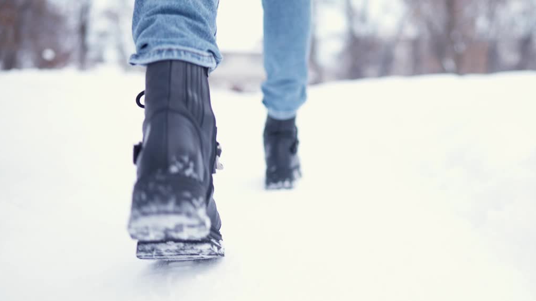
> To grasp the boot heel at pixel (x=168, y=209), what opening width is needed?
Something like 7.1 centimeters.
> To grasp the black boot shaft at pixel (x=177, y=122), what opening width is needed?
Something like 7.3 centimeters.
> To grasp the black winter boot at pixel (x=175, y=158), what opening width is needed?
Something like 8.2 centimeters.
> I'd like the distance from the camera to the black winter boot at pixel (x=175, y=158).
50.8 centimeters or so.
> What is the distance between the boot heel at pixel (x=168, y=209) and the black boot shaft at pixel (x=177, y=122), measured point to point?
Best guess: 10.0 centimeters.
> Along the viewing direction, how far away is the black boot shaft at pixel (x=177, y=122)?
The camera is 53.1 centimeters from the black boot shaft at pixel (x=177, y=122).
